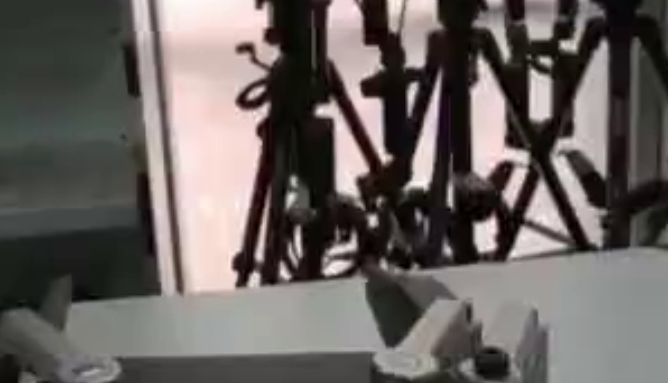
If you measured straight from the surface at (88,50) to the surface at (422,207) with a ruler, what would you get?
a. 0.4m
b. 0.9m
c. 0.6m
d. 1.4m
c
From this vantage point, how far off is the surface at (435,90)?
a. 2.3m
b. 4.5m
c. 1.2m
c
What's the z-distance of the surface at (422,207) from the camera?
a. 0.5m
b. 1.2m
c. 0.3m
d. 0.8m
b
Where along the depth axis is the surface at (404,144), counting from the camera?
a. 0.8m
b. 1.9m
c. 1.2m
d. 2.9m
c
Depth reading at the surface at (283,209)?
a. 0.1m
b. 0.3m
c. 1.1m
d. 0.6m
c
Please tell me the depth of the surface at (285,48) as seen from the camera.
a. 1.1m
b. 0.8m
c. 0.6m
a
